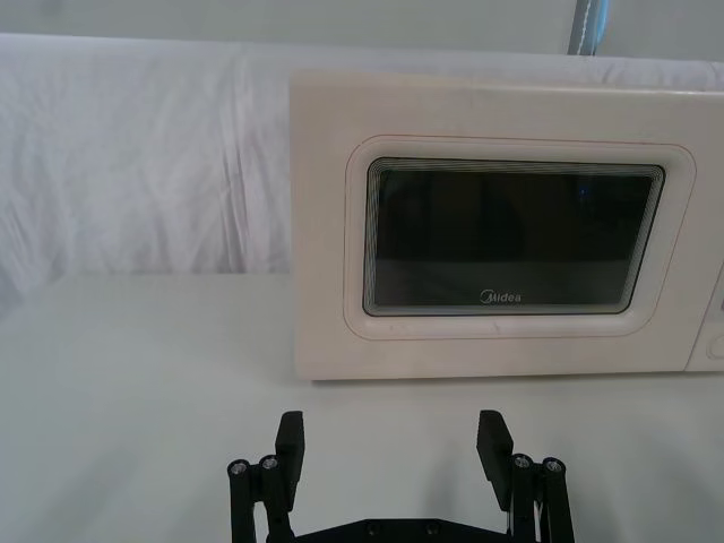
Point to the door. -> (509, 231)
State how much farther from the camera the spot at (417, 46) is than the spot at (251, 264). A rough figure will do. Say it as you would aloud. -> One hundred forty-seven millimetres.
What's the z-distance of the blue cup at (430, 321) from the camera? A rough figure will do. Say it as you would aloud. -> No blue cup in this image.
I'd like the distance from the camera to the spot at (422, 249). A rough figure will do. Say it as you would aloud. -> Three hundred forty-three millimetres.
